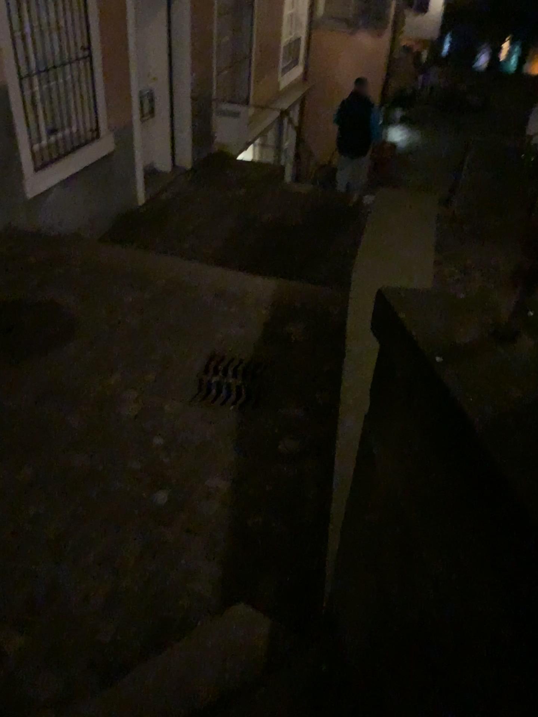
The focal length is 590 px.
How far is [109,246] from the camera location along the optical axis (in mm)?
4539

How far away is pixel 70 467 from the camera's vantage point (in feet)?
8.72

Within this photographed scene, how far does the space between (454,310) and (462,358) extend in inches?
5.7

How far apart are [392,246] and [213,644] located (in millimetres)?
2886

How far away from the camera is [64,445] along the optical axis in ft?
9.10

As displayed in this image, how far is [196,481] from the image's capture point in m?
2.64

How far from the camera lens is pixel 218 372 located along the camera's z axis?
3.36 meters

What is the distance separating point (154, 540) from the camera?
7.70ft

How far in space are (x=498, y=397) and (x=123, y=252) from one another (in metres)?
3.92

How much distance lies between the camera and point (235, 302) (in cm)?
398

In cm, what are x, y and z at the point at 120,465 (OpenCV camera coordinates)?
(-67, 52, 270)

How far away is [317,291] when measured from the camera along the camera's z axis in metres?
4.22

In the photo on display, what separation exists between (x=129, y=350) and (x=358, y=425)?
1.50 m

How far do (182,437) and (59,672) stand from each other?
1200 mm

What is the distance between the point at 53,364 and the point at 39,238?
5.56ft

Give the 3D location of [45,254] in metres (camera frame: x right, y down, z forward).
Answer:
(-1.63, -0.70, 4.34)

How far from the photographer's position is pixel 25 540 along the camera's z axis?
2.31 meters

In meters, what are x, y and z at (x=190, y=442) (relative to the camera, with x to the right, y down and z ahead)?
(-0.37, 0.44, 2.86)
